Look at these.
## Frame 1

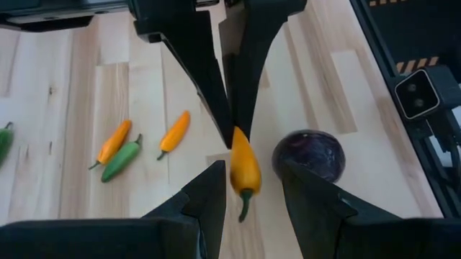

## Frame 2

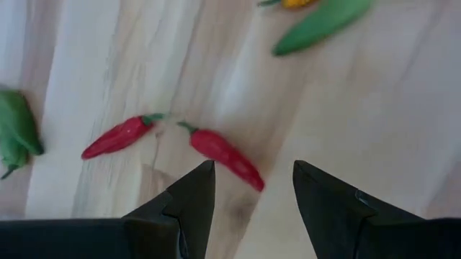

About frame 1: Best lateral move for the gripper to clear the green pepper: right.
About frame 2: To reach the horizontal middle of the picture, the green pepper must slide left.
